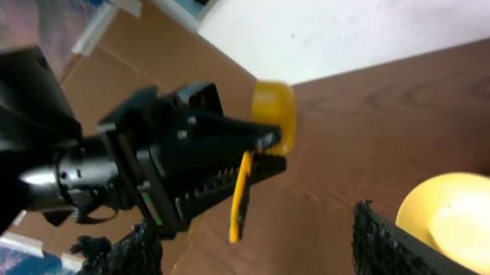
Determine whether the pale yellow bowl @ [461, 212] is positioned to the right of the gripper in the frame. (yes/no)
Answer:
Yes
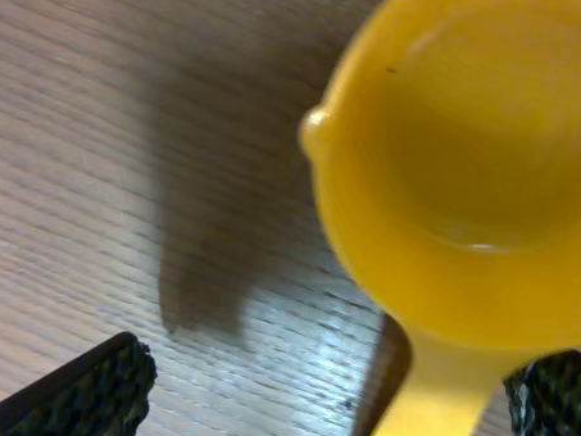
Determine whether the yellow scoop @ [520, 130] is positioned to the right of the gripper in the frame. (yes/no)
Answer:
Yes
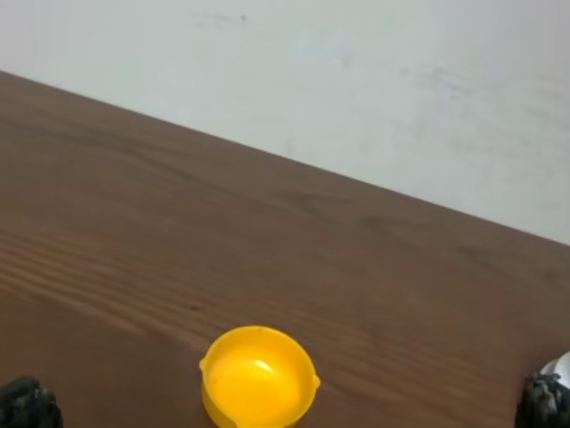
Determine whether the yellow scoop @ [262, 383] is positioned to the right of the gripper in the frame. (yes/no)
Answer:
No
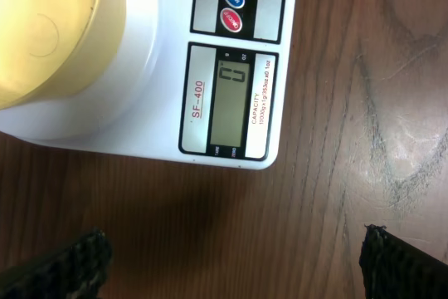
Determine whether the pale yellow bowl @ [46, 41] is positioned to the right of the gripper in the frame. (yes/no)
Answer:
No
